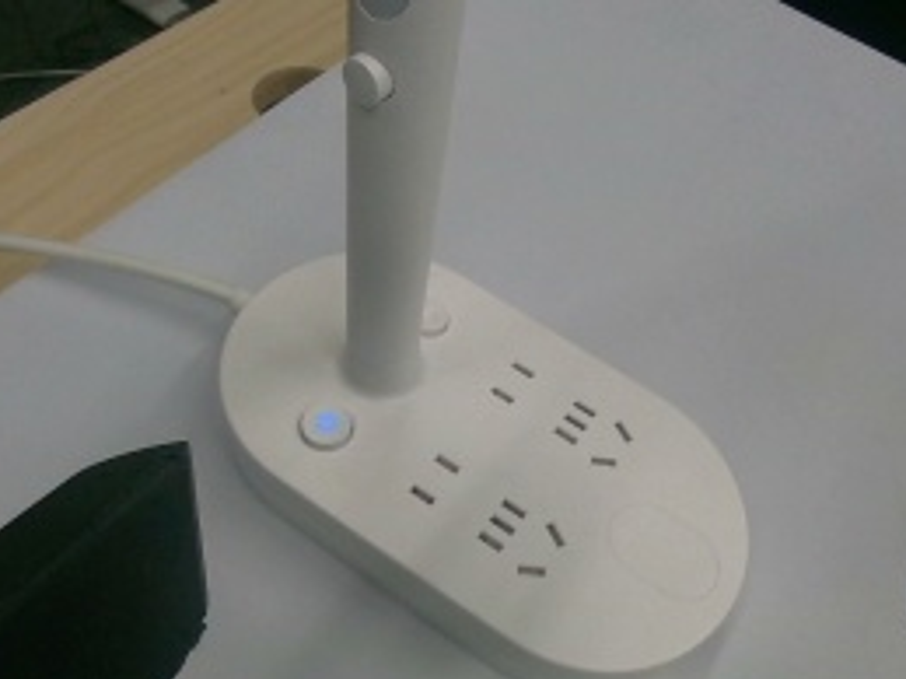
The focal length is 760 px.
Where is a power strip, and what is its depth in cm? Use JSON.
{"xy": [519, 491], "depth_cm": 22.9}
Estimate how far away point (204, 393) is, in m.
0.264
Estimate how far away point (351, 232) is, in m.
0.187
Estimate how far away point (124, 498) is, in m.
0.074
